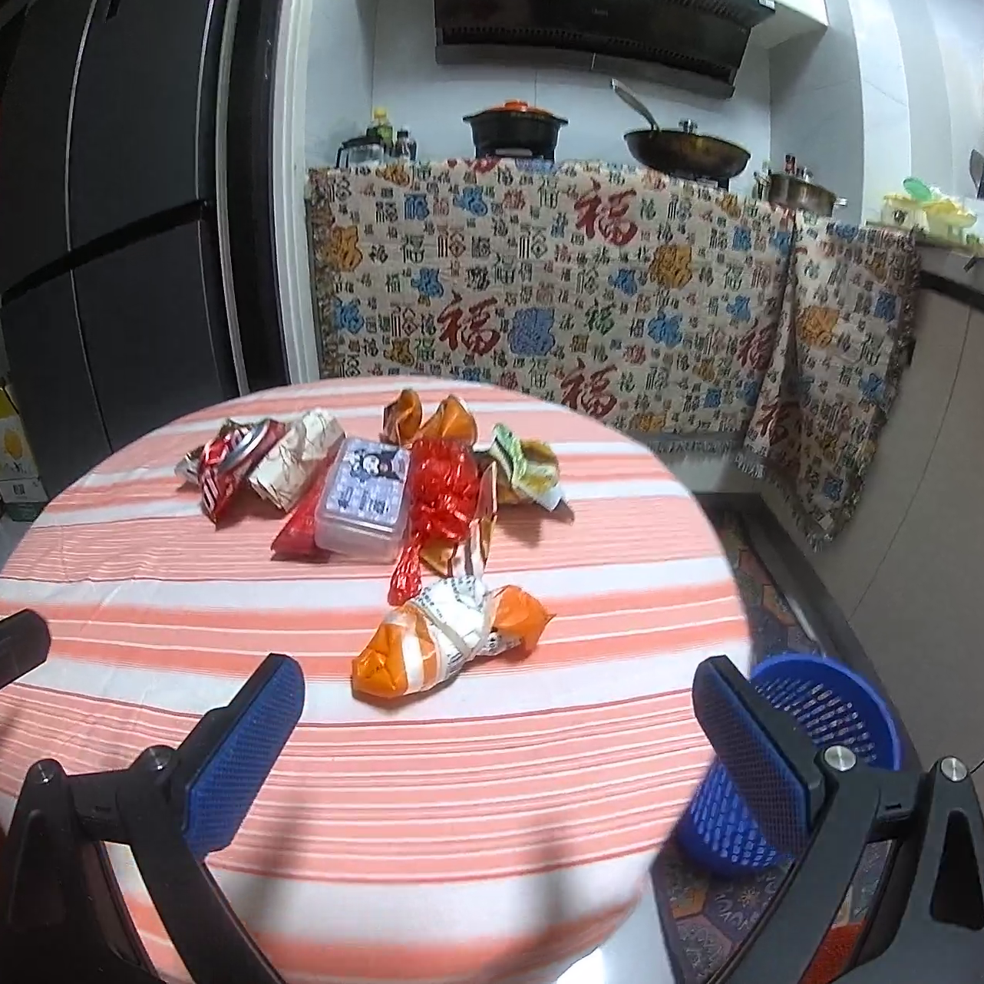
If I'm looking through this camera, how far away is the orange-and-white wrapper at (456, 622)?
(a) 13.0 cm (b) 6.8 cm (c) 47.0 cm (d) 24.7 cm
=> d
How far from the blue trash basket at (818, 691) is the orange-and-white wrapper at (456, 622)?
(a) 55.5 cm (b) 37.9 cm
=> a
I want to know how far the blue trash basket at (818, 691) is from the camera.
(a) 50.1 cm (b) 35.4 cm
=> a
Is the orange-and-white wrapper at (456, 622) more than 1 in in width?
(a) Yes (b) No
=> a
